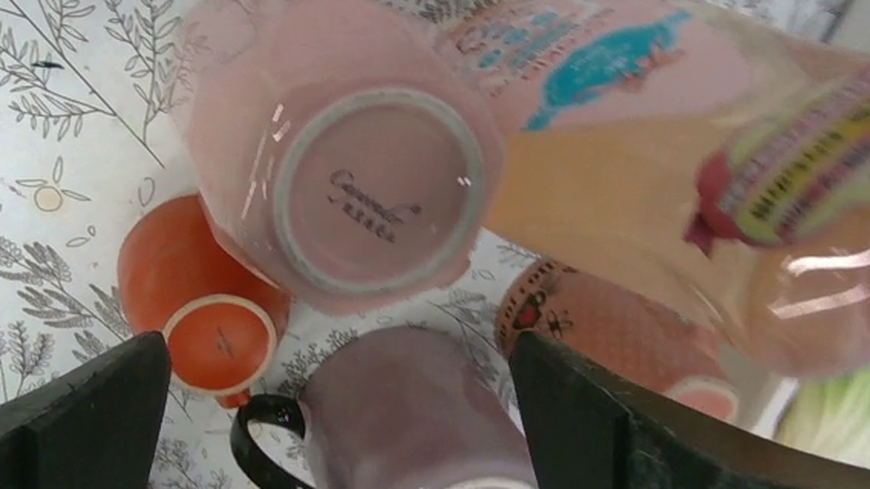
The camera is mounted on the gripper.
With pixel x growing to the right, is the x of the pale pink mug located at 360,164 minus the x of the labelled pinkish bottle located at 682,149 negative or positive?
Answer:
negative
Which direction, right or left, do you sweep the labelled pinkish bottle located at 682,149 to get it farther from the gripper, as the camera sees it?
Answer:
right
